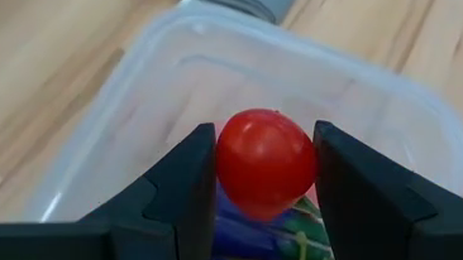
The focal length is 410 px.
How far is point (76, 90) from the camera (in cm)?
22.5
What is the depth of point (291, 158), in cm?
9.0
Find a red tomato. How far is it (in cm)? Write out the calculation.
Pixel: (265, 149)
Edges: (226, 125), (299, 197)
Size in the image = √((299 − 226)² + (197 − 125)²) = 103 px
Real size ≈ 2.3 cm
Depth = focal length × real size / size in the image = 410 × 2.3 / 103 = 9.2 cm
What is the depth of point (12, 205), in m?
0.195
